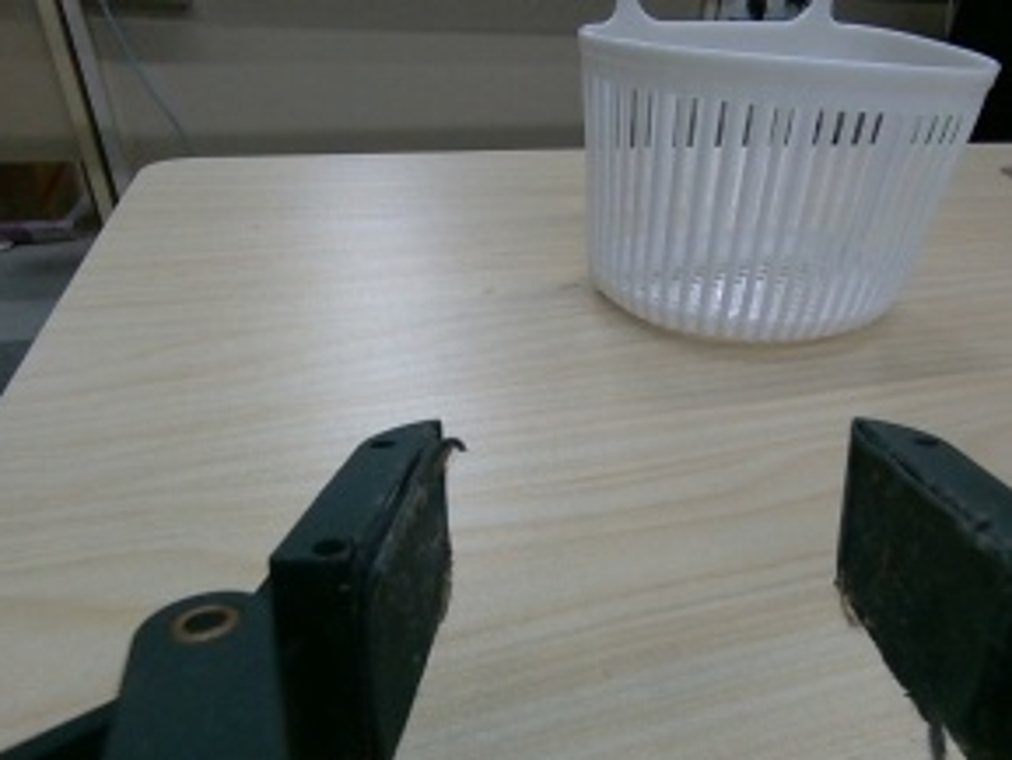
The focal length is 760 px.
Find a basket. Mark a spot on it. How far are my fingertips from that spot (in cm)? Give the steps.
Where the fingertips would meet: at (653, 471), depth ≈ 11.4 cm
Basket: at (782, 166), depth ≈ 23.5 cm
Forward = object depth - fingertip depth = 23.5 - 11.4 = 12.1 cm
Right of the fingertips ≈ 5.0 cm
Down from the fingertips ≈ -8.6 cm
Distance = √(forward² + right² + down²) = √(12.1² + 5.0² + (-8.6)²) = 15.7 cm
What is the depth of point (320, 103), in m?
1.44
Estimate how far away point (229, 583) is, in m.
0.17
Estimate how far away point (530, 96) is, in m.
1.55
